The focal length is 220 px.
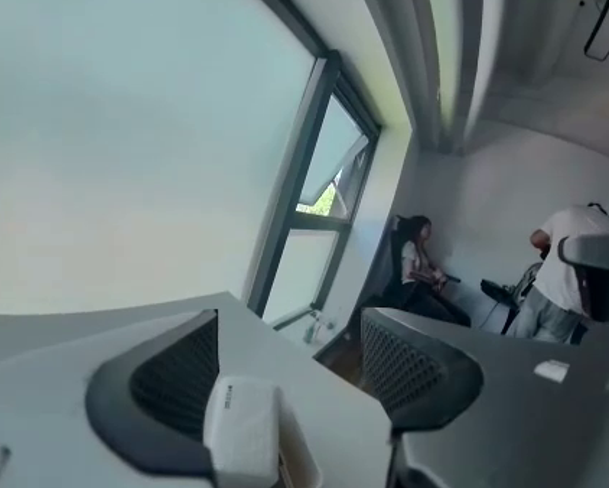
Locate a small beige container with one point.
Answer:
(296, 487)

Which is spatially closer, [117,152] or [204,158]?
[117,152]

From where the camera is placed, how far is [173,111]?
51.0 cm

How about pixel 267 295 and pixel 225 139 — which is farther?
pixel 267 295

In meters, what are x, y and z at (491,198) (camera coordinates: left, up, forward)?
(-2.007, 0.411, 1.910)

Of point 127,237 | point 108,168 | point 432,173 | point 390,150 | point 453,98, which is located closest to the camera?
point 108,168

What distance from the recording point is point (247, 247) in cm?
102.9

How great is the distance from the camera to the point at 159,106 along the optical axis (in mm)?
468

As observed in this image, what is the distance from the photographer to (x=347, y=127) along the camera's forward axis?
1.465 meters

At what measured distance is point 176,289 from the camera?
786 mm

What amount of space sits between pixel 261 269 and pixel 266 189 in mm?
395

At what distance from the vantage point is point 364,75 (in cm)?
96.8

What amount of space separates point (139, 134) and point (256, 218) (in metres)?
0.611

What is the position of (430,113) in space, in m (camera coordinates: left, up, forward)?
(-1.068, 1.040, 1.464)

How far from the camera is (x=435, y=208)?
87.48 inches

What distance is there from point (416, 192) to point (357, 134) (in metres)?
1.136

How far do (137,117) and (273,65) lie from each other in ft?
1.925

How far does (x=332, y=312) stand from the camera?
188.0 cm

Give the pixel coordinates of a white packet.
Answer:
(244, 432)
